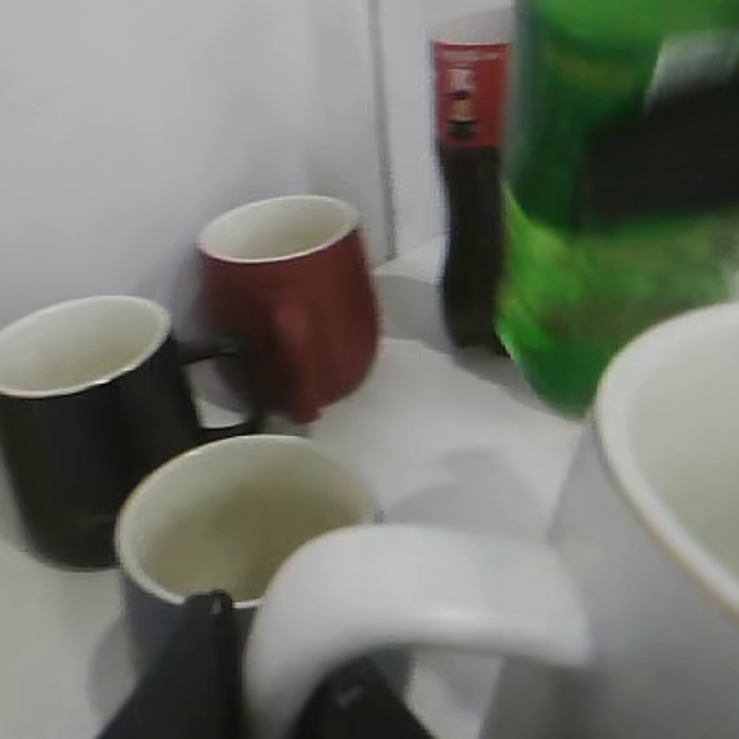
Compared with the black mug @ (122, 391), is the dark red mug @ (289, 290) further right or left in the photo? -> Right.
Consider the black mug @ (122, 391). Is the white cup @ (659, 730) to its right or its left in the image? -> Right.
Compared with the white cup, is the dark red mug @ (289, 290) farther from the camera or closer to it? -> Farther.
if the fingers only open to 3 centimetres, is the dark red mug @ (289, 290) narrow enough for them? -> No.
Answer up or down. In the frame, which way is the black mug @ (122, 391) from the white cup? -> Up.
